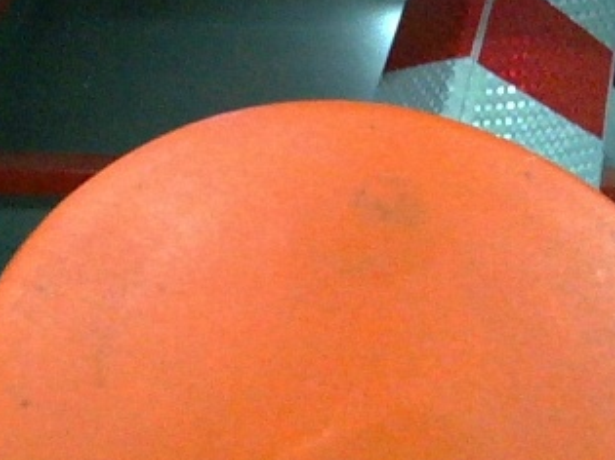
I'd like the distance from the camera to the surface at (x=100, y=305). (in centimeters)
=> 9.1 cm
Would the surface at (x=231, y=359) be more than 12 cm from the camera in this shot? Write 1 for yes and 0 for no.
=> 0
what's the real distance the surface at (x=110, y=404) to the surface at (x=100, y=305)
(in centimeters)
=> 1.2 cm
